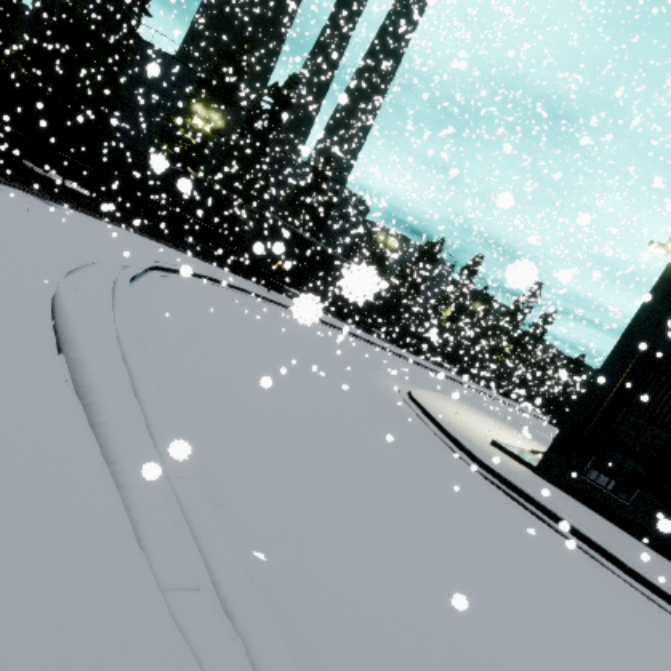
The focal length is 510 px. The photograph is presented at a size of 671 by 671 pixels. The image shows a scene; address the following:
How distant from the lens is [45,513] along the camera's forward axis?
10.9 ft

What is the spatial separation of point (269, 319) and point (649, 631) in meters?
18.0

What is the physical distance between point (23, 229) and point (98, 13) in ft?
109

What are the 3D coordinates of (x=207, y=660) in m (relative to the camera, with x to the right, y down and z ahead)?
(-0.77, 1.93, 2.84)

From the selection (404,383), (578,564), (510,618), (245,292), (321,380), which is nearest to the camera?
(510,618)

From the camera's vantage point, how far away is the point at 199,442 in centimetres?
648

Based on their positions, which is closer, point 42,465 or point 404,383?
point 42,465

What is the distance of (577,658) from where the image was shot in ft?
20.6

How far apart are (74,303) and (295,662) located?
7.30m

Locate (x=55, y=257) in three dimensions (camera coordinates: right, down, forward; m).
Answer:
(-6.54, -1.79, 11.48)

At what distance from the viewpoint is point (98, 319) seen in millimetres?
8538

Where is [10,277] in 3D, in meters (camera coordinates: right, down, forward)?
(-5.43, -0.94, 8.13)

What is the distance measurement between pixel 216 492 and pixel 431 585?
112 inches

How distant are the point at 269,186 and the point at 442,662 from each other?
50.1 meters

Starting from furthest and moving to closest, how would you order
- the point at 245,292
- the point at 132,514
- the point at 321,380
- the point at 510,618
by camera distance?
the point at 245,292
the point at 321,380
the point at 510,618
the point at 132,514

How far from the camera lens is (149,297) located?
14138mm

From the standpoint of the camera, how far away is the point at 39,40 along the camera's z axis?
32622 millimetres

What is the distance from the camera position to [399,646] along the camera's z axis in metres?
4.56

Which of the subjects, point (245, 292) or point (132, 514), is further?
point (245, 292)

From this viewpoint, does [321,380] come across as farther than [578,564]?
Yes

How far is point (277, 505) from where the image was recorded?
5.97m

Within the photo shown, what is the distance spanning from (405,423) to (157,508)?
12.3m

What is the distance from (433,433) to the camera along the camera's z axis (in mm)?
16629
